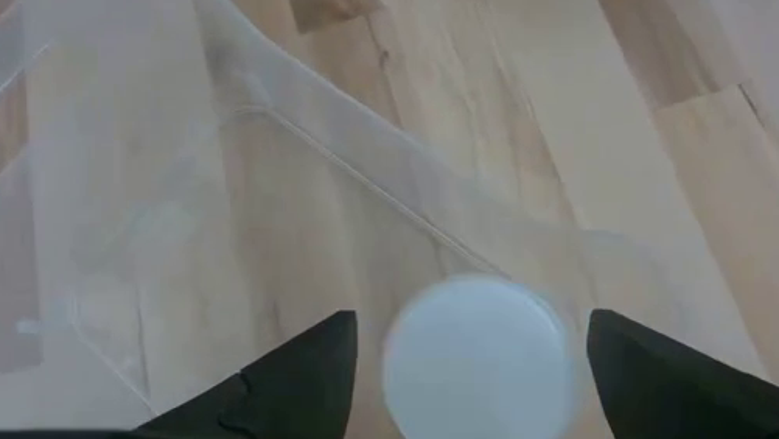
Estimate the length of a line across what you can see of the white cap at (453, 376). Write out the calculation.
Real size: about 4.4 cm
Edge pixels: (384, 376), (572, 376)
Apparent size = 572 - 384 = 188 px
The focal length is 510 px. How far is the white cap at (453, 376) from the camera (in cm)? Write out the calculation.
Depth = focal length * real size / apparent size = 510 * 4.4 / 188 = 11.9 cm
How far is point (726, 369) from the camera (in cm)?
7.5
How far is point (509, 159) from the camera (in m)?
0.205
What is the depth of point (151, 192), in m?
0.215
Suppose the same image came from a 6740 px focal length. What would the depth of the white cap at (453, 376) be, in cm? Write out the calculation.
Depth = focal length * real size / apparent size = 6740 * 4.4 / 188 = 157.7 cm
